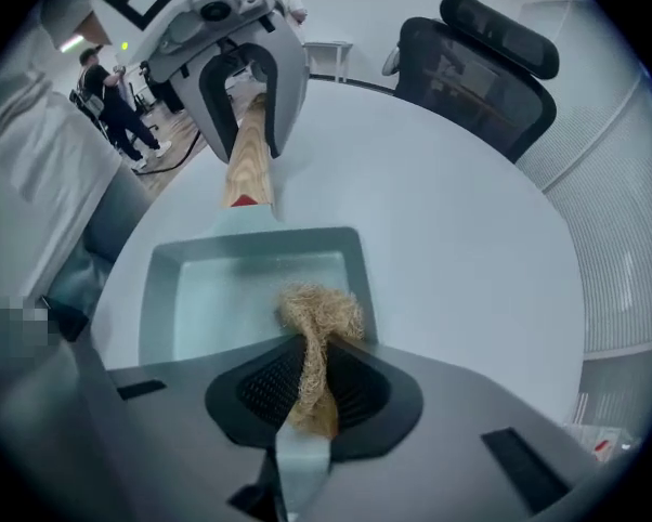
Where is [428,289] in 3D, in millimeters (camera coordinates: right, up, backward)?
(90, -25, -130)

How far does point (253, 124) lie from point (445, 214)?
213 millimetres

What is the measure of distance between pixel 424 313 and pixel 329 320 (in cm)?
8.1

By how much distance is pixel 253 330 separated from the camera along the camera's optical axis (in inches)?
4.21

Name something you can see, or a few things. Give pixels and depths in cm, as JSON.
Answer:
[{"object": "rectangular enamelled pan", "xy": [222, 300], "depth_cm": 11.2}]

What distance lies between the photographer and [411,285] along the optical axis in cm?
13.1

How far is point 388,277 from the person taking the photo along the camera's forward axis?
13.2 centimetres

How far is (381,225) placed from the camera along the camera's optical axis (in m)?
0.148

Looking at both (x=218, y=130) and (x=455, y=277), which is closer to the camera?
(x=218, y=130)

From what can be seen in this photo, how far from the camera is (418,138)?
21.1cm

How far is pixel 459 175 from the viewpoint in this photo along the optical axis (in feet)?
0.620

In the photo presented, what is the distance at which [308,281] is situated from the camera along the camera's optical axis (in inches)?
4.80

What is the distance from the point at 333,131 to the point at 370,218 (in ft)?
0.492

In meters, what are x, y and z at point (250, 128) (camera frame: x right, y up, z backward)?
(-0.061, 0.109, -0.104)

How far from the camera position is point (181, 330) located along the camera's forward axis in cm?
10.0

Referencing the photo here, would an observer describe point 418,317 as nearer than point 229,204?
No

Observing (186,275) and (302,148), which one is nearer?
(186,275)
